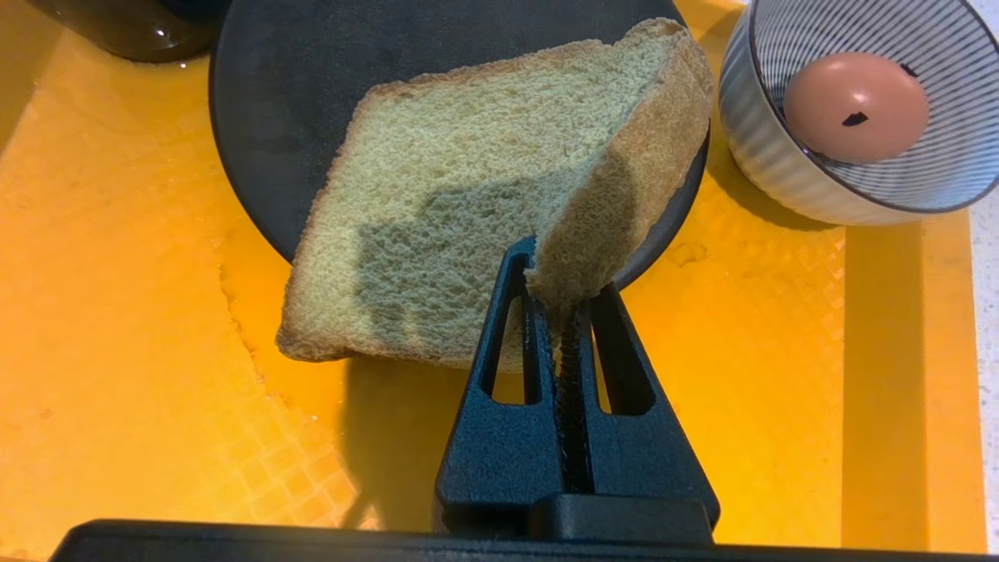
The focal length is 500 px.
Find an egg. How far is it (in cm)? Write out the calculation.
Position in the image: (855, 98)
Endpoints: (856, 52), (856, 163)
Size in pixels = 163 - 52 = 111 px
Real size ≈ 4.5 cm
Depth = focal length * real size / size in pixels = 500 * 4.5 / 111 = 20.3 cm
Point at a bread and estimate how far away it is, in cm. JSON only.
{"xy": [539, 143], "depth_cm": 14.0}
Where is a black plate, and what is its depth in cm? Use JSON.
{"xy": [307, 51], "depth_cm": 19.4}
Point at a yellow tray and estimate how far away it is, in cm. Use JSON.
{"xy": [168, 424], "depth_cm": 17.2}
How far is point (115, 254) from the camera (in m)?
0.180
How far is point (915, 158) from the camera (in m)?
0.207
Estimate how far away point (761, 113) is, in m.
0.184
